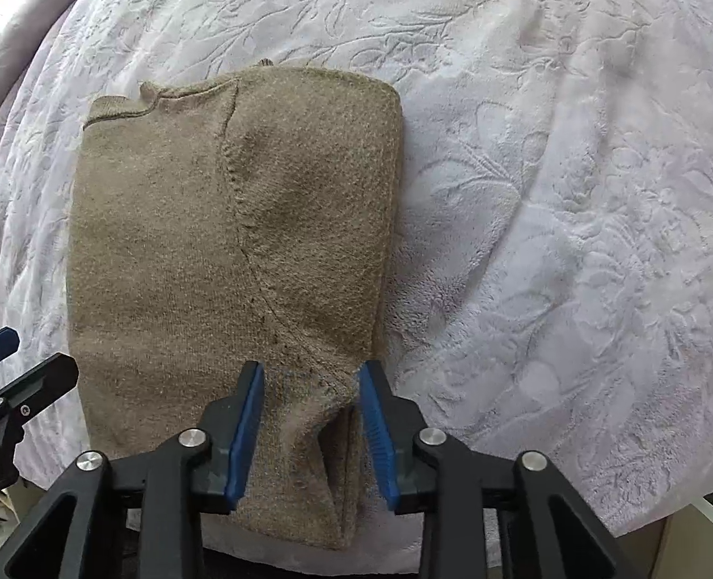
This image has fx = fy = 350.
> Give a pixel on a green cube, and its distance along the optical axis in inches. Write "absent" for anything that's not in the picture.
absent
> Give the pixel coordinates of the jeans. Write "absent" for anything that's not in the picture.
absent
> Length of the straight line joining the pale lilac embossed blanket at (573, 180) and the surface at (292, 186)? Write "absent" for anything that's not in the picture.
About 6.3in.
